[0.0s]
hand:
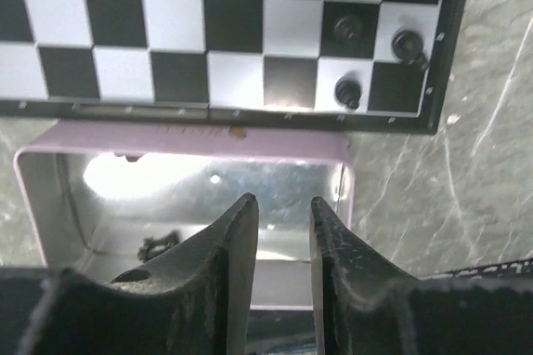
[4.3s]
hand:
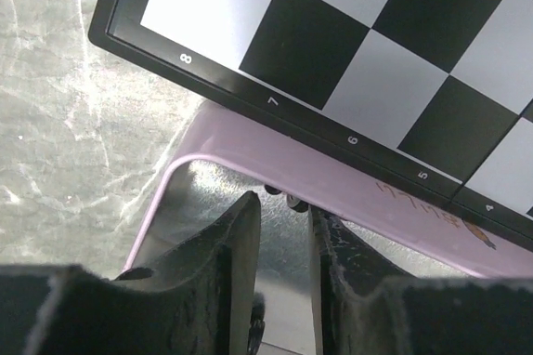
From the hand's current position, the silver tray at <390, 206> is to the right.
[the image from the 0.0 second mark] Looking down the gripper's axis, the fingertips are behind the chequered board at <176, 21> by 4.5 in.
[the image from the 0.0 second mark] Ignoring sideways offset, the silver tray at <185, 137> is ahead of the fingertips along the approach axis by 2.9 in.
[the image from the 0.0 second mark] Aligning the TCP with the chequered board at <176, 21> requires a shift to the left.
